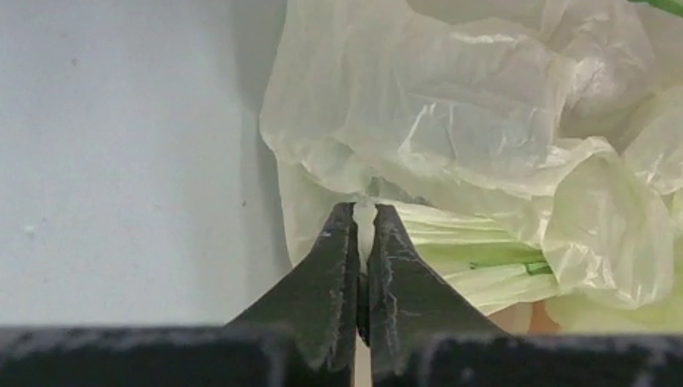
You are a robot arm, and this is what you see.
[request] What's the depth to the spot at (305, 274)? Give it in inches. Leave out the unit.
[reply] 4.1
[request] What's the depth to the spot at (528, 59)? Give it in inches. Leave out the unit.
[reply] 6.6
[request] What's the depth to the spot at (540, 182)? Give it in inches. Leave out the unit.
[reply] 6.7
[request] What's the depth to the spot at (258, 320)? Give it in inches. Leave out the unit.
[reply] 3.4
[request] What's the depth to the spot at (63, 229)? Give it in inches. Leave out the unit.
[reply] 7.8
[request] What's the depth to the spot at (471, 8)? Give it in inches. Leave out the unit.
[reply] 7.9
